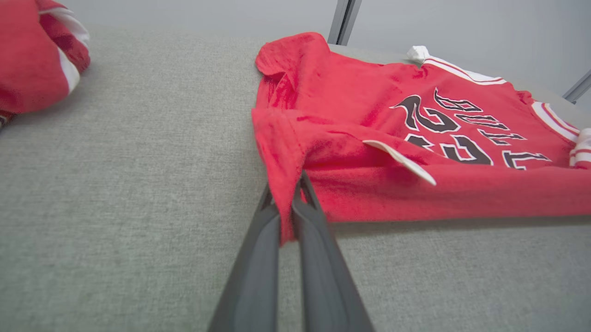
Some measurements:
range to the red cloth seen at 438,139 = 20.9 centimeters
